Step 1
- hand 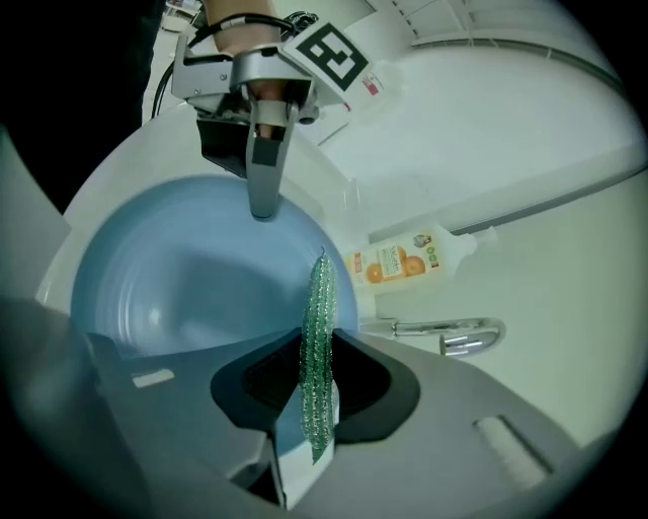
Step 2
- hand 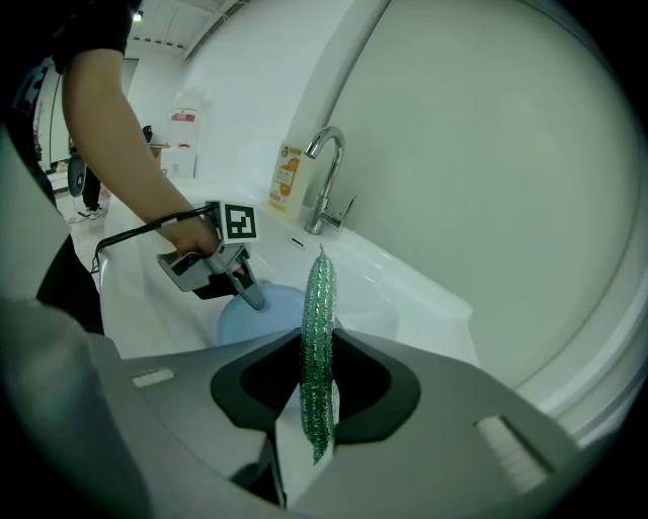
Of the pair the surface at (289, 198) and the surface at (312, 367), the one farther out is the surface at (289, 198).
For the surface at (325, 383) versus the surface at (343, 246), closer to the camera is the surface at (325, 383).
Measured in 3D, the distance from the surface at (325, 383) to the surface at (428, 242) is 19.5 inches.
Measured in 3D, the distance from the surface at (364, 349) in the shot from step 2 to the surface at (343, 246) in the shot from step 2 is 14.2 inches.
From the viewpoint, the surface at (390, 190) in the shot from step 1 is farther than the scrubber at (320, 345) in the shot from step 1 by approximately 13.6 inches.
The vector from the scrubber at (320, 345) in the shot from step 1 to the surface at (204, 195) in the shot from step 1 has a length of 5.8 inches.
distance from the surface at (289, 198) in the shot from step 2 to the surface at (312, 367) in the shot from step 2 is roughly 15.7 inches
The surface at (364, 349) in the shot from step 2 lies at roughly 2.7 inches from the camera.
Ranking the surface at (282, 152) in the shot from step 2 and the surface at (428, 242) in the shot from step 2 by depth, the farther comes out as the surface at (428, 242) in the shot from step 2.
